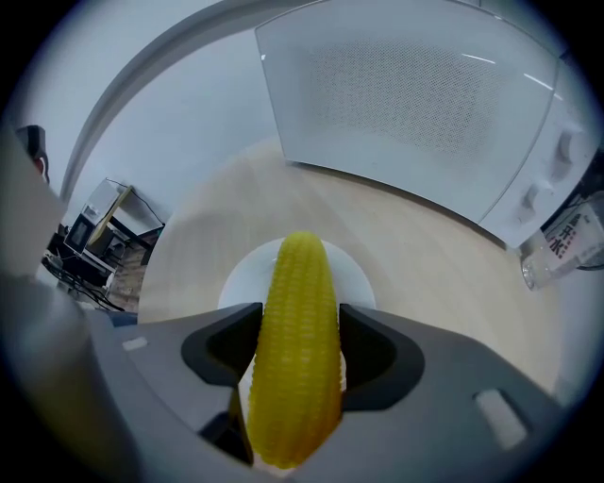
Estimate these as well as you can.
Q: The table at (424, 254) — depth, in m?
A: 0.140 m
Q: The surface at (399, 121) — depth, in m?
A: 0.118 m
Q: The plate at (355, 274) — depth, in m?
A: 0.133 m
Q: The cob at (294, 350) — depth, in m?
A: 0.060 m
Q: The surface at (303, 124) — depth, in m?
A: 0.192 m
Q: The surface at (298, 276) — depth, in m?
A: 0.088 m
